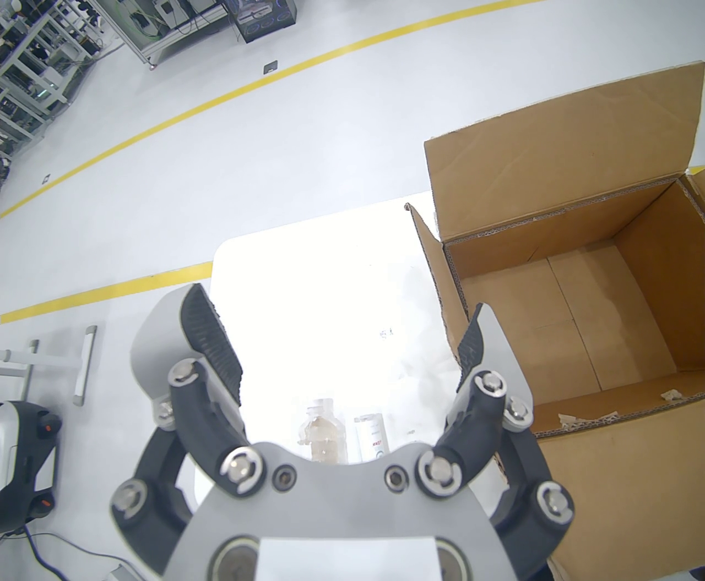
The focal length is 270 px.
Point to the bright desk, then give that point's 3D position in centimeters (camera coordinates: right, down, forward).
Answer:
(307,286), at (-7.3, -1.3, 55.4)

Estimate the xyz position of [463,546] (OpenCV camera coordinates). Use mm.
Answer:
(24, 50, 48)

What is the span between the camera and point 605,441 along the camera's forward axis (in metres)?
0.220

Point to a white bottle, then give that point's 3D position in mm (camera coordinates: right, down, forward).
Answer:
(374, 434), at (50, 222, 408)

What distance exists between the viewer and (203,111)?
1927 mm

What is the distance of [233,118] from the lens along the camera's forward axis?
1.789 m

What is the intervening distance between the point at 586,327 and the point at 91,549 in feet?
7.293

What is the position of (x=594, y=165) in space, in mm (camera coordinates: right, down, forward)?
(281, -142, 272)

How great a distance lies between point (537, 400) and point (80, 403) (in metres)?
2.144

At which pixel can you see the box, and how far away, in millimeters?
(607, 469), 206 millimeters

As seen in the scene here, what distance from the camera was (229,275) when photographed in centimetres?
62.3

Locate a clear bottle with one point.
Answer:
(324, 428)

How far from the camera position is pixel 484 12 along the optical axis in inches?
57.62

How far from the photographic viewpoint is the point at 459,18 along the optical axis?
1.502m

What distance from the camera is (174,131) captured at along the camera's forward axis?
1.953 meters

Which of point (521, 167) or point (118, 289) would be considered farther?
point (118, 289)

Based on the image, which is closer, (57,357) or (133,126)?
(57,357)

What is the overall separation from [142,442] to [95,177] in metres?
2.235

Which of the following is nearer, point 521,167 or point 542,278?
point 521,167

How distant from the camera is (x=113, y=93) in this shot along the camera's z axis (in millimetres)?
2583

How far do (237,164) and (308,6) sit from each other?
1652 millimetres
